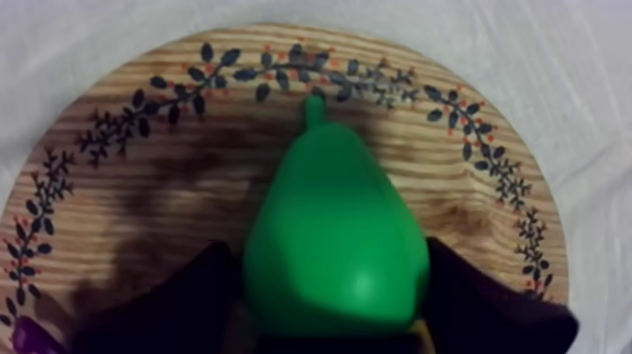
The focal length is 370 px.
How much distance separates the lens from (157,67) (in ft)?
0.455

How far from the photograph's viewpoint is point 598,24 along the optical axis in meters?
0.203

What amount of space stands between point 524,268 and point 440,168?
78 millimetres

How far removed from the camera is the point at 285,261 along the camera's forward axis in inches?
3.93

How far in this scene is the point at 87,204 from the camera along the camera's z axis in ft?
0.447

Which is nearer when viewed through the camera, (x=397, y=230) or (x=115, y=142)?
(x=397, y=230)

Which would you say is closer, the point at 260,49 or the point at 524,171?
the point at 260,49

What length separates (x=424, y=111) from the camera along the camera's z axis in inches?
6.32

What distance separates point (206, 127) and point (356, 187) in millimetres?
74

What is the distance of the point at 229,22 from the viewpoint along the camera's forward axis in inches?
6.12

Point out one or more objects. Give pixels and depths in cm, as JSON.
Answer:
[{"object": "round wooden board", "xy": [140, 188], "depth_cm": 14.3}, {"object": "green pear", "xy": [335, 246], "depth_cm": 9.6}]

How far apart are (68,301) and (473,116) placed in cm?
21.4

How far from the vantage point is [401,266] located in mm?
97

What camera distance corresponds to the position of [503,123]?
167mm

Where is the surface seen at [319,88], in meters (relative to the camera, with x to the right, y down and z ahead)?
(0.001, -0.039, 0.153)

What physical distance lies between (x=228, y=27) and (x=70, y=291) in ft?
0.461

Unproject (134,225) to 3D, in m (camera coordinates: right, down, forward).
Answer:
(-0.079, 0.020, 0.144)
